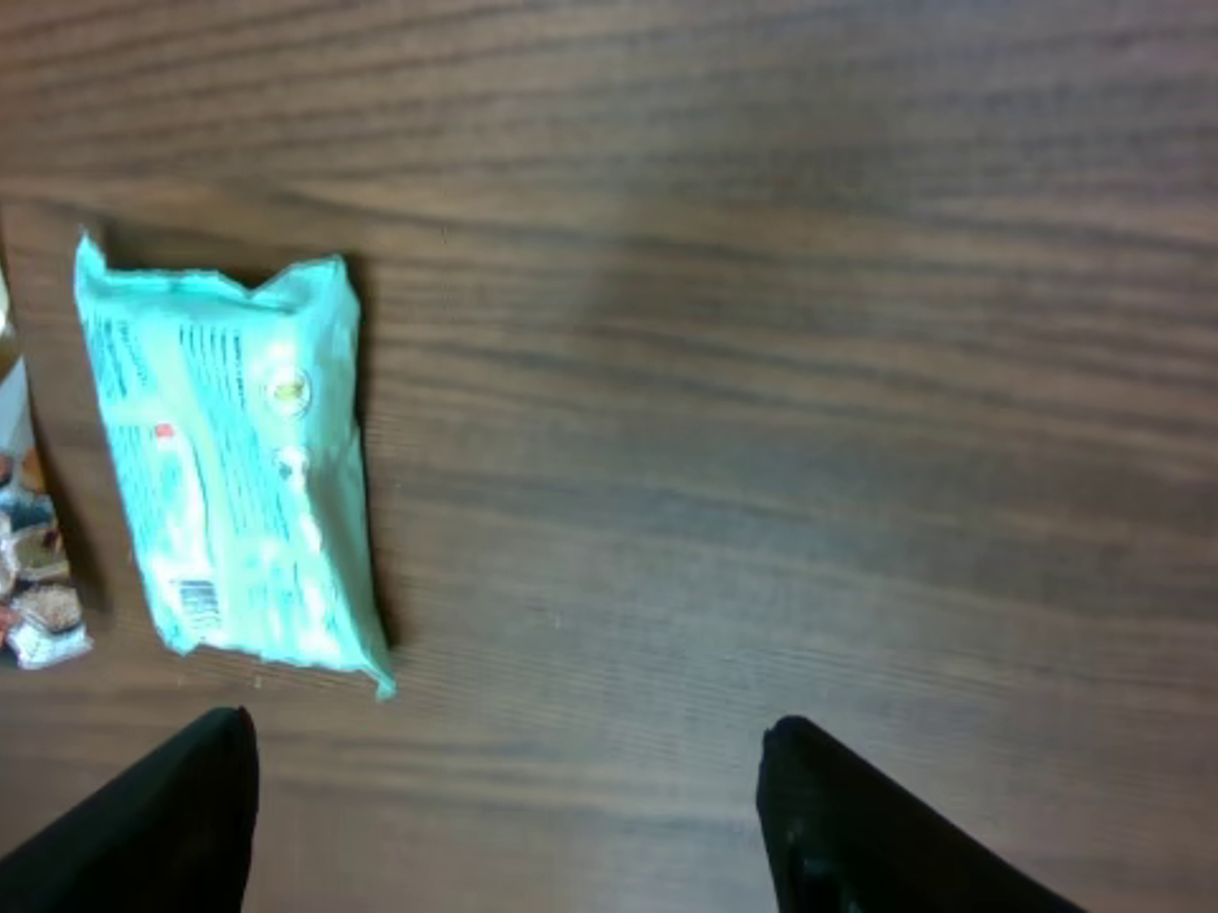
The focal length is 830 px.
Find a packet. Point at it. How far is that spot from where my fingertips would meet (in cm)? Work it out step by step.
Where the fingertips would meet: pixel (513, 755), depth ≈ 9.5 cm
Packet: pixel (222, 358), depth ≈ 19.4 cm
Ahead = object depth - fingertip depth = 19.4 - 9.5 = 9.9 cm
Right of the fingertips ≈ -6.9 cm
Down from the fingertips ≈ -5.7 cm
Straight-line distance = √(ahead² + right² + down²) = √(9.9² + (-6.9)² + (-5.7)²) = 13.3 cm
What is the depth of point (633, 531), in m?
0.213
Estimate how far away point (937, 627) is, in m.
0.200
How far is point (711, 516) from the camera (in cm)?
20.5
